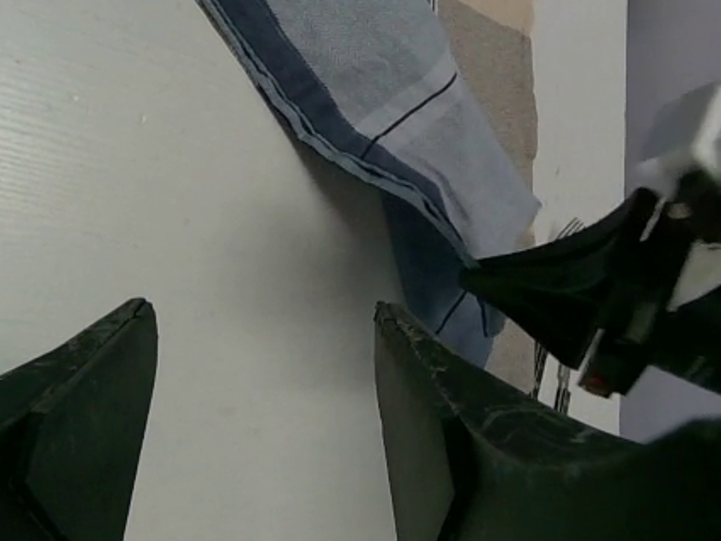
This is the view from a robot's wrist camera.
Checking: how far is the surface at (90, 365) from my camera right now? Give it in centimeters.
9.9 centimetres
what is distance of the placemat near (352, 16) to the camera
Give it in centimeters.
38.0 centimetres
Between the surface at (122, 506) and the placemat near (352, 16), how far is it? Give it in centimeters.
32.6 centimetres
does the surface at (620, 36) sit further than 150 centimetres away from the lens
no
